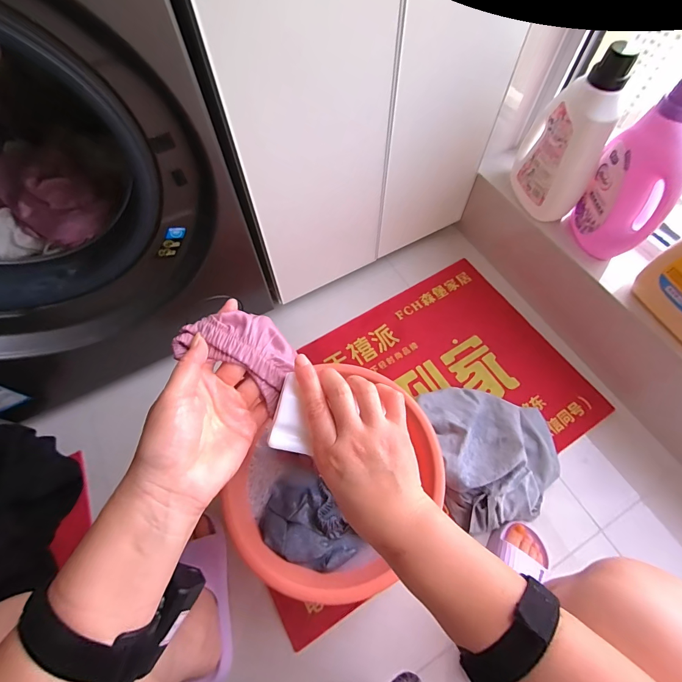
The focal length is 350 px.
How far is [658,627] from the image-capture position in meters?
0.243

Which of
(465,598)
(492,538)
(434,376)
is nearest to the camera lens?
(465,598)

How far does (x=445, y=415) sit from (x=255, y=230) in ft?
1.664

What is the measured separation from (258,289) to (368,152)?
37.3 cm

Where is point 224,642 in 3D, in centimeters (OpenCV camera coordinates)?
(-19.5, 50.3, 58.8)

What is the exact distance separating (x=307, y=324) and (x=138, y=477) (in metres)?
0.676

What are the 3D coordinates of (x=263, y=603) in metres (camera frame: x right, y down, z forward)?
(-0.136, 0.463, 0.623)

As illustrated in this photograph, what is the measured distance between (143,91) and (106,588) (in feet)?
1.642

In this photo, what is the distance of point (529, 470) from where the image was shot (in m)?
0.654

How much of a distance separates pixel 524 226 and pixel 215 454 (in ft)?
3.058

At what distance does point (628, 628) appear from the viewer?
9.90 inches

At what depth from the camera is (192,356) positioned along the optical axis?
0.906 feet

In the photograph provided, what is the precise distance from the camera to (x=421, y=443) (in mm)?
619

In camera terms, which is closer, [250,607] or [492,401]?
[250,607]

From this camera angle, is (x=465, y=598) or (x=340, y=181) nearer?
(x=465, y=598)

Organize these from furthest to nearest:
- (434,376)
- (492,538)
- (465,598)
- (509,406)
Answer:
1. (434,376)
2. (509,406)
3. (492,538)
4. (465,598)

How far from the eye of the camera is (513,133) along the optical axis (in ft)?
2.806

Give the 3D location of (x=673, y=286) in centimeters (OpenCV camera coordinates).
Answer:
(57.6, -9.4, 61.0)

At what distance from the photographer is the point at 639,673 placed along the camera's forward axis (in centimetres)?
21.8

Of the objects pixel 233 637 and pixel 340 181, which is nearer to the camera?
pixel 233 637

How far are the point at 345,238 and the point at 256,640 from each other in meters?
0.810

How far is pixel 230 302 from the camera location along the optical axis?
1.025 feet

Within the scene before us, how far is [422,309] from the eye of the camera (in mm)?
888
